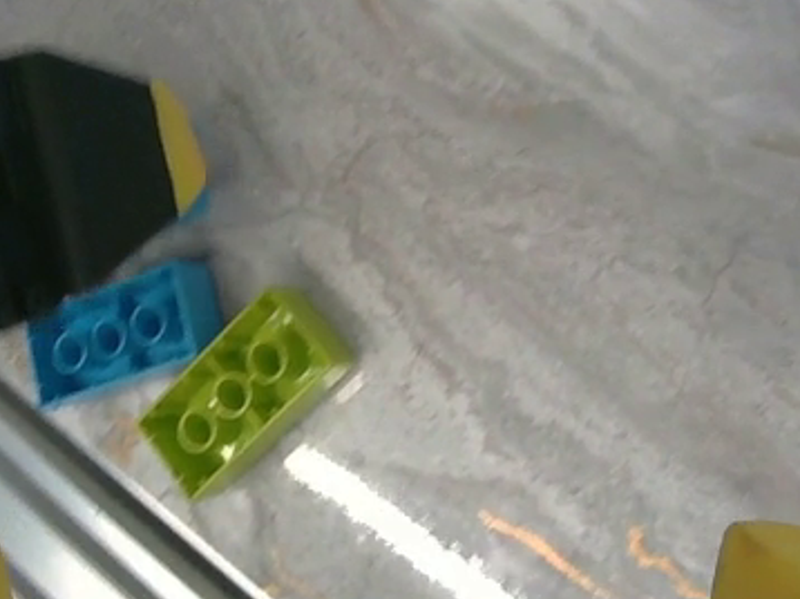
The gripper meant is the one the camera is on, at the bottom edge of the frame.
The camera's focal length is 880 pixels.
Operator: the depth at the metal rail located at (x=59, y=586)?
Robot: approx. 30.8 cm
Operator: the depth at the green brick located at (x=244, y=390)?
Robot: approx. 27.0 cm
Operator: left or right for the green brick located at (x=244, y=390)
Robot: left
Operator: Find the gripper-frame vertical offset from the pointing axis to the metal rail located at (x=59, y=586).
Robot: down 17.1 cm
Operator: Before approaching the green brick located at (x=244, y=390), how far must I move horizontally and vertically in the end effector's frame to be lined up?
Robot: left 3.4 cm, down 8.5 cm
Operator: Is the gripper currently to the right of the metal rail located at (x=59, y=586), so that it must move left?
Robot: yes
